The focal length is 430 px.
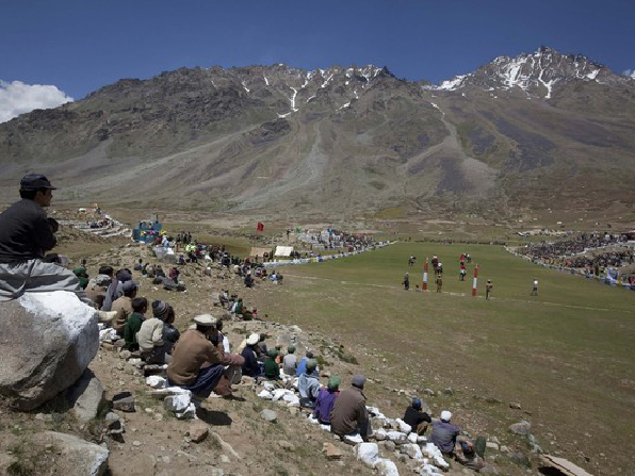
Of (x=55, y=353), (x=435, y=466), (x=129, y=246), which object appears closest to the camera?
(x=55, y=353)

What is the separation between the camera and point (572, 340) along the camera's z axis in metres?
21.5

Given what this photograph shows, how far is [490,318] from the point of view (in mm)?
24953

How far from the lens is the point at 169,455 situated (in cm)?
554

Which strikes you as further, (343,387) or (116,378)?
(343,387)

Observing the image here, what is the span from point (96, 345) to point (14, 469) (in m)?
1.97

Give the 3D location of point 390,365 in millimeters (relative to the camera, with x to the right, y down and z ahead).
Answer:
(2747, 4839, 16459)

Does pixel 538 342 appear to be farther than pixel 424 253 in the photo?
No

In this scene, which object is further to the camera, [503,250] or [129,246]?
[503,250]

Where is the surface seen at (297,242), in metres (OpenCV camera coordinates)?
(-2.98, 0.67, 64.62)

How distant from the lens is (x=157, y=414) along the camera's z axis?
20.9 ft

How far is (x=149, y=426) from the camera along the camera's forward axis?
6062mm

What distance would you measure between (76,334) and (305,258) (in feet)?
143

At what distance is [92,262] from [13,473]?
2372 centimetres

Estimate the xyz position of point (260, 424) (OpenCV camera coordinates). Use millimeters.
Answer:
(-1001, 3267, 7547)

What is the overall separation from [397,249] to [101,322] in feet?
195

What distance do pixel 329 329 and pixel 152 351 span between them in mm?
13395

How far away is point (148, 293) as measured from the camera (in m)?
20.8

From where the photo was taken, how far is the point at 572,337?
22.1 m

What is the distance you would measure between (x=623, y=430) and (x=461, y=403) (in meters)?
4.40

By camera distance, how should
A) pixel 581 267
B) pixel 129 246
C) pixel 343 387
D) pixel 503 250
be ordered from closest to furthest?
pixel 343 387
pixel 129 246
pixel 581 267
pixel 503 250

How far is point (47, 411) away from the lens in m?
5.13

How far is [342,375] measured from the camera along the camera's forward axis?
557 inches
